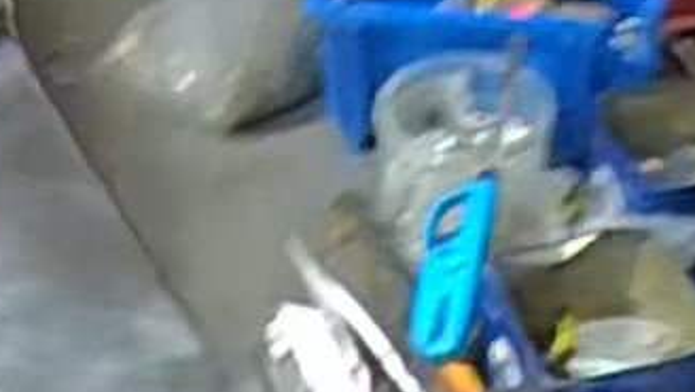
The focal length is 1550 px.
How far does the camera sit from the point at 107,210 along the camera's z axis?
35.7 cm

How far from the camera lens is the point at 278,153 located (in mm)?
1244

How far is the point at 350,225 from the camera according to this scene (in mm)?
1057

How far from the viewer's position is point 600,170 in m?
1.042

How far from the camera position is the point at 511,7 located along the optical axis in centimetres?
113.8

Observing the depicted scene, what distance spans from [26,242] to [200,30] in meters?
0.814

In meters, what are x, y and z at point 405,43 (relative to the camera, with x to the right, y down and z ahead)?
(0.042, -0.111, 1.120)

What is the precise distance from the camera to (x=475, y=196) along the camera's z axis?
975 millimetres

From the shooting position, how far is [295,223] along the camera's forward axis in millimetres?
1104

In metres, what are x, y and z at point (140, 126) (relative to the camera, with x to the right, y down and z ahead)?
(-0.164, -0.056, 1.254)

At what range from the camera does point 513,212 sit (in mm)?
1016

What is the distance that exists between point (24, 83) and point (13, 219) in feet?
0.160

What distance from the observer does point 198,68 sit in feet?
3.894

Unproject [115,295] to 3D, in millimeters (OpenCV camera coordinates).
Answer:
(-49, 21, 332)

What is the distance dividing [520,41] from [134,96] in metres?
0.350
